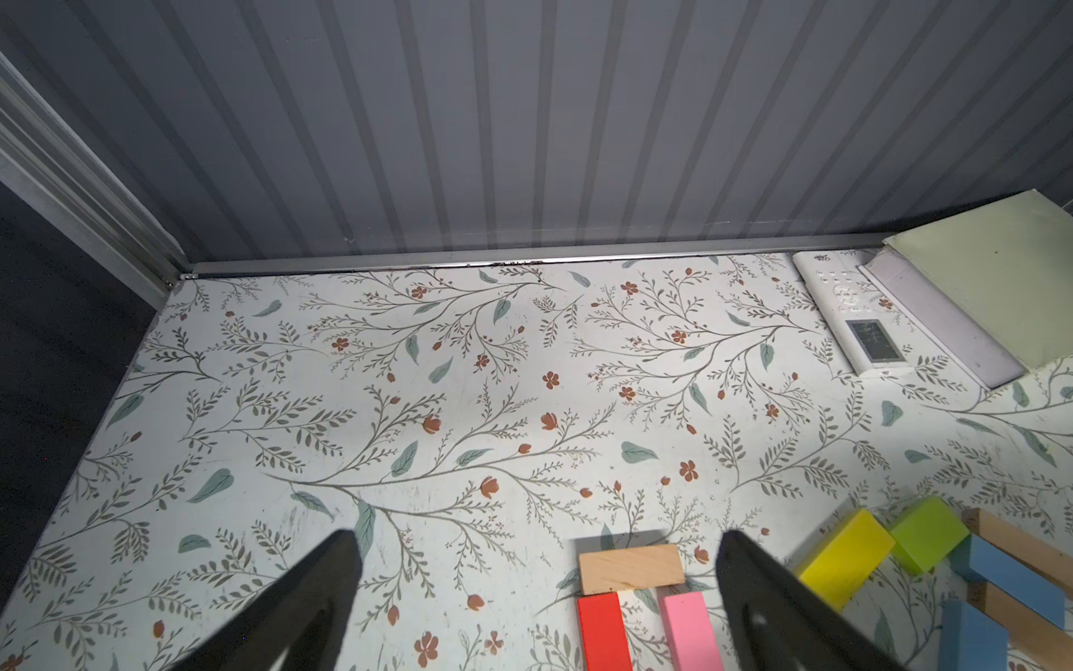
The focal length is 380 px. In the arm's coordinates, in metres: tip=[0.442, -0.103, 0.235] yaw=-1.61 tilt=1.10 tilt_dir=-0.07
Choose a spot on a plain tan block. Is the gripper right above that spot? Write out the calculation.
Plain tan block: pixel (635, 567)
Spot straight below the gripper: (517, 601)
Gap right in the image ≈ 0.084 m
Gap up in the image ≈ 0.018 m
Image right, in the arm's axes = (cos(yaw), sin(yaw)) = (cos(-1.61), sin(-1.61)) = (-0.039, -0.999)
Image up, in the arm's axes = (-sin(yaw), cos(yaw)) = (0.999, -0.039)
Move = gap right × image right + gap up × image up = 0.084 × (-0.039, -0.999) + 0.018 × (0.999, -0.039) = (0.015, -0.085) m
Goal = tip + move = (0.442, -0.103) + (0.015, -0.085) = (0.457, -0.188) m
Length of the move = √(0.015² + (-0.085)²) = 0.086 m
Lined up (within 0.02 m)? 0.086 ≥ 0.02, so no
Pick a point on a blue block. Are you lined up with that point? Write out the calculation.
Blue block: pixel (981, 562)
Spot straight below the gripper: (517, 601)
Gap right in the image ≈ 0.353 m
Gap up in the image ≈ 0.022 m
Image right, in the arm's axes = (cos(yaw), sin(yaw)) = (cos(-1.61), sin(-1.61)) = (-0.039, -0.999)
Image up, in the arm's axes = (-sin(yaw), cos(yaw)) = (0.999, -0.039)
Move = gap right × image right + gap up × image up = 0.353 × (-0.039, -0.999) + 0.022 × (0.999, -0.039) = (0.008, -0.354) m
Goal = tip + move = (0.442, -0.103) + (0.008, -0.354) = (0.450, -0.457) m
Length of the move = √(0.008² + (-0.354)²) = 0.354 m
Lined up (within 0.02 m)? 0.354 ≥ 0.02, so no
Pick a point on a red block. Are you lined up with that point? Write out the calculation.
Red block: pixel (598, 609)
Spot straight below the gripper: (517, 601)
Gap right in the image ≈ 0.055 m
Gap up in the image ≈ -0.006 m
Image right, in the arm's axes = (cos(yaw), sin(yaw)) = (cos(-1.61), sin(-1.61)) = (-0.039, -0.999)
Image up, in the arm's axes = (-sin(yaw), cos(yaw)) = (0.999, -0.039)
Move = gap right × image right + gap up × image up = 0.055 × (-0.039, -0.999) + (-0.006) × (0.999, -0.039) = (-0.008, -0.055) m
Goal = tip + move = (0.442, -0.103) + (-0.008, -0.055) = (0.434, -0.158) m
Length of the move = √((-0.008)² + (-0.055)²) = 0.056 m
Lined up (within 0.02 m)? 0.056 ≥ 0.02, so no
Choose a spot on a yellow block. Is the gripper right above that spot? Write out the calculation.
Yellow block: pixel (855, 548)
Spot straight below the gripper: (517, 601)
Gap right in the image ≈ 0.257 m
Gap up in the image ≈ 0.030 m
Image right, in the arm's axes = (cos(yaw), sin(yaw)) = (cos(-1.61), sin(-1.61)) = (-0.039, -0.999)
Image up, in the arm's axes = (-sin(yaw), cos(yaw)) = (0.999, -0.039)
Move = gap right × image right + gap up × image up = 0.257 × (-0.039, -0.999) + 0.030 × (0.999, -0.039) = (0.020, -0.258) m
Goal = tip + move = (0.442, -0.103) + (0.020, -0.258) = (0.462, -0.361) m
Length of the move = √(0.020² + (-0.258)²) = 0.259 m
Lined up (within 0.02 m)? 0.259 ≥ 0.02, so no
